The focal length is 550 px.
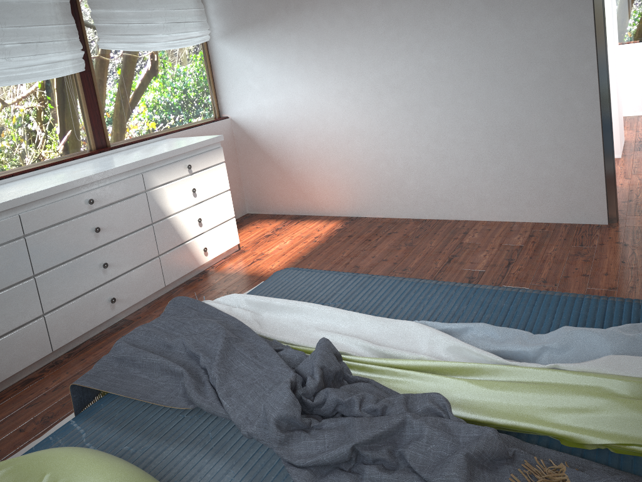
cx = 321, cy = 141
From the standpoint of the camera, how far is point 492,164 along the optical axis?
12.6 ft

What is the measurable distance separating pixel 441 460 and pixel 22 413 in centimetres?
203

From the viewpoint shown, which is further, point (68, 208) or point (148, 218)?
point (148, 218)

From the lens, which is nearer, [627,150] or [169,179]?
[169,179]

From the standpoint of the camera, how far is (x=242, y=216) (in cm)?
501

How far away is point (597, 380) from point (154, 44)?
12.3 ft

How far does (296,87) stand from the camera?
4525 millimetres

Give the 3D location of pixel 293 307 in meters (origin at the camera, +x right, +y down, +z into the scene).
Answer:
(-0.11, 0.65, 2.15)

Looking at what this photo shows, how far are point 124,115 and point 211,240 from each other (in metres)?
1.17

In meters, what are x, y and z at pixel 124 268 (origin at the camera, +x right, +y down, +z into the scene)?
(-1.15, 0.74, 3.21)

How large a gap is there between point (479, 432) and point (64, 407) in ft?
6.36

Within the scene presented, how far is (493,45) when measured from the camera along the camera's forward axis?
366cm

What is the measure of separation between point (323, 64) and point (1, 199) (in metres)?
2.47

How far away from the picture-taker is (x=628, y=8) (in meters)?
6.82

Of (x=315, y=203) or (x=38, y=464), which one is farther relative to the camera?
(x=315, y=203)

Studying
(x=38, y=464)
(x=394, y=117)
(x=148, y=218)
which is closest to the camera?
(x=38, y=464)

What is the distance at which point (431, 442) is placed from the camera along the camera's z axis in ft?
4.18

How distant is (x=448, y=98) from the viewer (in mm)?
3892

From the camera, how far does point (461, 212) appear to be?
402 centimetres

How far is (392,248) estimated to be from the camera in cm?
368

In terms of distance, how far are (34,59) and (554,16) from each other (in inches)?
129

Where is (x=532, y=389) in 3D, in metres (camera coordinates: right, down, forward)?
(0.57, 0.67, 1.48)

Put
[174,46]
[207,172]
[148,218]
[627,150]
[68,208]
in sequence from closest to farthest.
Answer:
1. [68,208]
2. [148,218]
3. [207,172]
4. [174,46]
5. [627,150]
